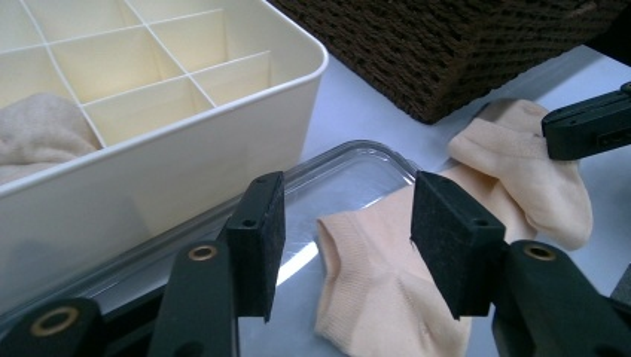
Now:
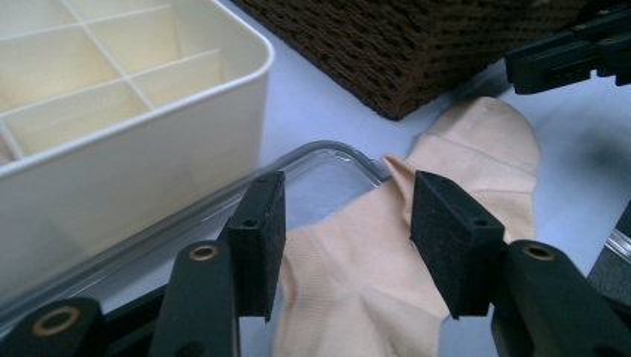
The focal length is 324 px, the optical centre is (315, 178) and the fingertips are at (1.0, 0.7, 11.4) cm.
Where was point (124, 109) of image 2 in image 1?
[188, 102]
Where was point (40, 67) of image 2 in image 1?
[110, 63]
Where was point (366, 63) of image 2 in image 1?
[404, 68]
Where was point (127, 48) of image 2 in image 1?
[182, 47]
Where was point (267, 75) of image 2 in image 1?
[320, 77]
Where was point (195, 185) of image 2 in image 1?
[248, 175]
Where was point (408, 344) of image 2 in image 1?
[442, 323]
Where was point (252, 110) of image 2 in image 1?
[302, 110]
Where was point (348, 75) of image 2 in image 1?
[384, 79]
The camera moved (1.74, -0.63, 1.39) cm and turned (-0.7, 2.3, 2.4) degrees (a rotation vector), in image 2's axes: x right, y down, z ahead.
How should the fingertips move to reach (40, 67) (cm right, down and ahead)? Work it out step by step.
Match in image 1: (110, 63)
Lens distortion: small
Corrected for the turn = (110, 63) rotated by (0.7, -2.3, -2.4) degrees = (85, 65)
Disparity in x = 85 - 40 = 45 px
Pixels from centre = 85 - 315 = -230 px
Depth = (focal length * move right - pixels from centre * move ahead) / disparity = (324 * 1.74 - (-230) * 1.39) / 45 = (563.76 - (-319.7)) / 45 = 883.46 / 45 = 19.6 cm
Right of the camera: about -16.8 cm
Down from the camera: about -6.8 cm
From the fingertips = (right, down, depth) - fingertips = (-16.8, -6.8, 19.6) - (1.0, 0.7, 11.4) = (-17.8, -7.5, 8.2) cm
Between the fingers? no
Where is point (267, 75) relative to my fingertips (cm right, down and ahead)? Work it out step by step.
Match in image 1: (320, 77)
Lens distortion: small
Corrected for the turn = (320, 77) rotated by (0.7, -2.3, -2.4) degrees = (303, 73)
Disparity in x = 303 - 267 = 36 px
Pixels from centre = 303 - 315 = -12 px
Depth = (focal length * move right - pixels from centre * move ahead) / disparity = (324 * 1.74 - (-12) * 1.39) / 36 = (563.76 - (-16.68)) / 36 = 580.44 / 36 = 16.1 cm
Right of the camera = (x - centre x) * depth / focal length = (267 - 315) * 16.1 / 324 = -2.4 cm
Down from the camera = (y - centre y) * depth / focal length = (75 - 178) * 16.1 / 324 = -5.1 cm
From the fingertips = (right, down, depth) - fingertips = (-2.4, -5.1, 16.1) - (1.0, 0.7, 11.4) = (-3.4, -5.8, 4.7) cm
Between the fingers? no
